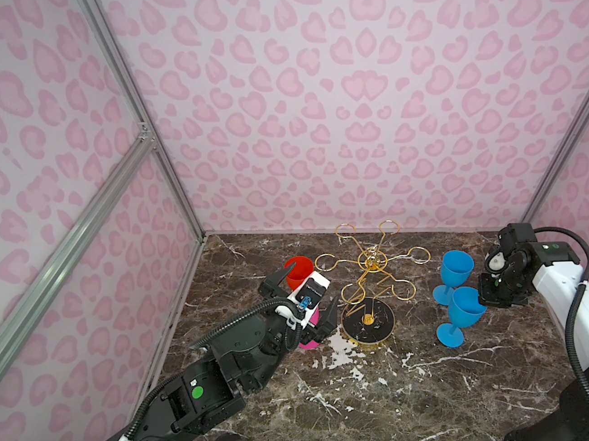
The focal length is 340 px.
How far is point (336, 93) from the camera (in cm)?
90.4
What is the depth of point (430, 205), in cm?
118.5
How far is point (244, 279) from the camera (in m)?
1.106
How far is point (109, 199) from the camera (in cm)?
76.0
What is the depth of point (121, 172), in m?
0.820
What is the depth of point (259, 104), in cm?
91.8
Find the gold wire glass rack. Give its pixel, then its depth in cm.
(366, 319), 96.7 cm
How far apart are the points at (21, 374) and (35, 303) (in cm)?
14.0
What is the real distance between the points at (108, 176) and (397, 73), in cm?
75.6
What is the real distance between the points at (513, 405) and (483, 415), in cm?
8.5
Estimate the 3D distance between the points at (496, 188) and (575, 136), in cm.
25.3
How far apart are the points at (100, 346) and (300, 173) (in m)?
0.706
